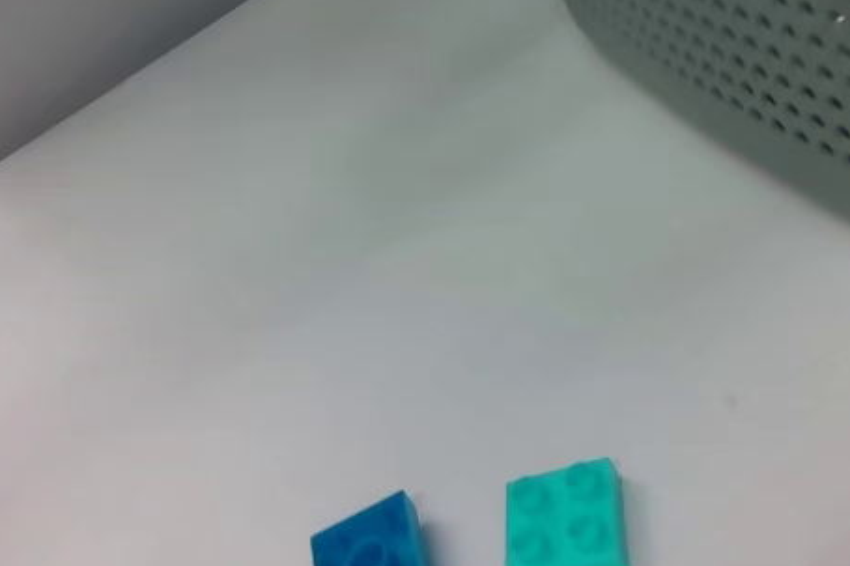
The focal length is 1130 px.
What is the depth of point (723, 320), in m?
0.344
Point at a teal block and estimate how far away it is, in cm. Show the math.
Pixel: (565, 516)
Edges: (507, 540), (622, 514)
Size in pixels = sqrt((622 - 507)^2 + (540 - 514)^2) = 118 px
Real size ≈ 3.2 cm
Depth = focal length * real size / size in pixels = 1130 * 3.2 / 118 = 30.6 cm
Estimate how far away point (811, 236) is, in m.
0.353
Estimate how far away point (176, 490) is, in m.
0.400
